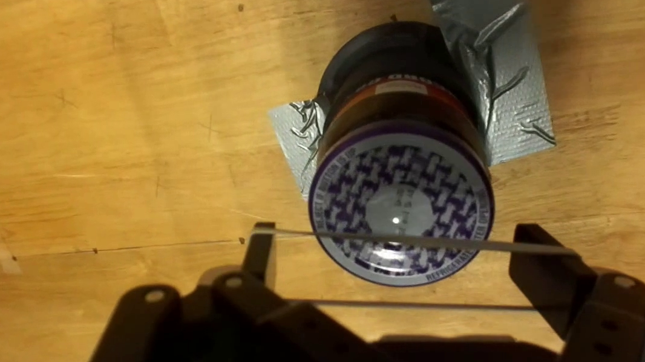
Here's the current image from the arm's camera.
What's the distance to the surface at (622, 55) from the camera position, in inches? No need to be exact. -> 10 inches or so.
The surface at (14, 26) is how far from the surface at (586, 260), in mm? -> roughly 420 millimetres
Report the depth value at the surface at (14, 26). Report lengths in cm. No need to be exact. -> About 30 centimetres.
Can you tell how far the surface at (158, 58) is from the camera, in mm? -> 292 millimetres.
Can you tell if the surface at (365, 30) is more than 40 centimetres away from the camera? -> No.
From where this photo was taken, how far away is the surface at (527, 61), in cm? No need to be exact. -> Estimated at 26 centimetres.
